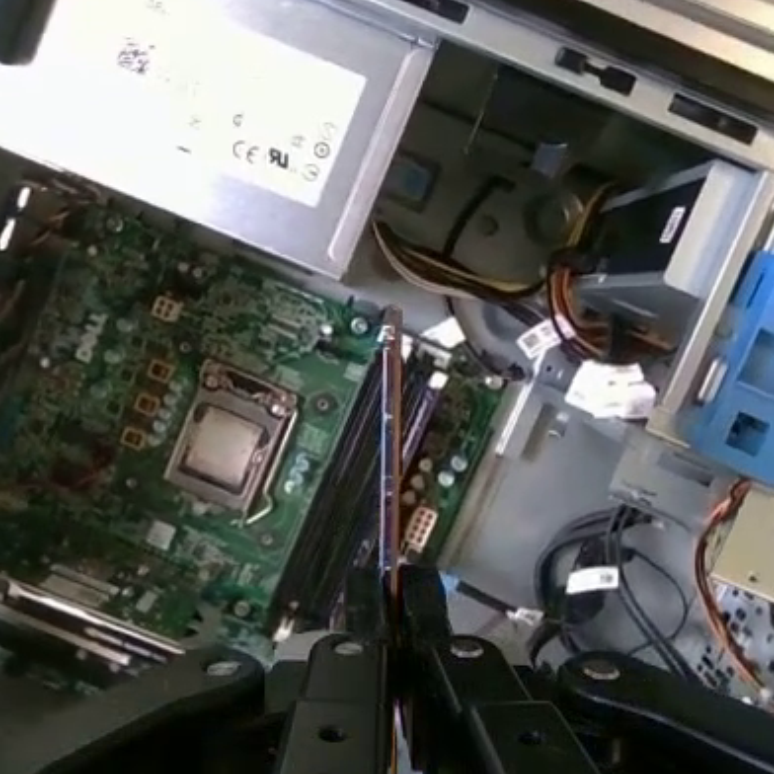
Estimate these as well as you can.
How much is the width of the square silver processor chip at (233, 437)?
1) 3 cm
2) 5 cm
2

please estimate depth for the square silver processor chip at (233, 437)
1) 78 cm
2) 39 cm
3) 19 cm
4) 156 cm
2

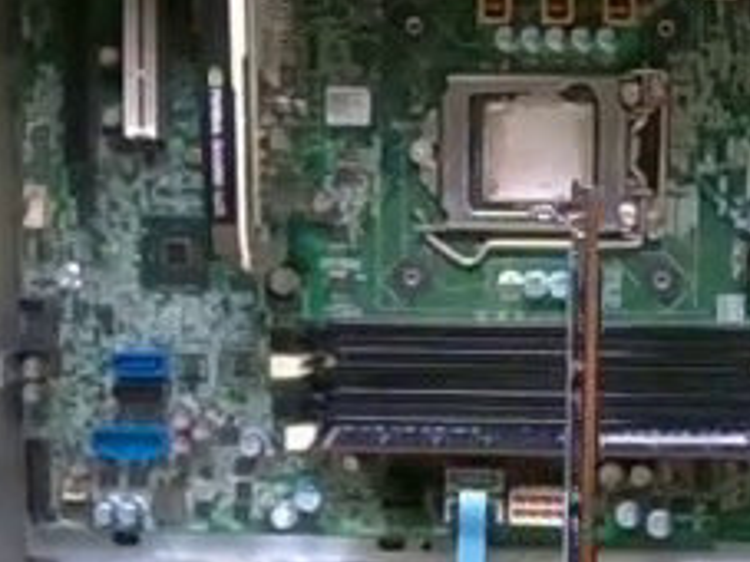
please estimate depth for the square silver processor chip at (533, 147)
1) 39 cm
2) 75 cm
1

